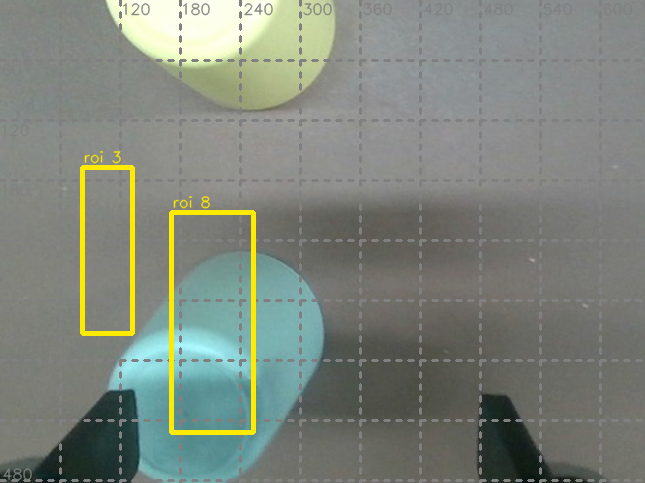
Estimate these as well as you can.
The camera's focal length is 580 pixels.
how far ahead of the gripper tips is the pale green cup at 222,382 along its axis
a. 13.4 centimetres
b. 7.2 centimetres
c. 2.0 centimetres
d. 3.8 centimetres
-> c
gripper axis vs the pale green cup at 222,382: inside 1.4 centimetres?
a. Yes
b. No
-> b
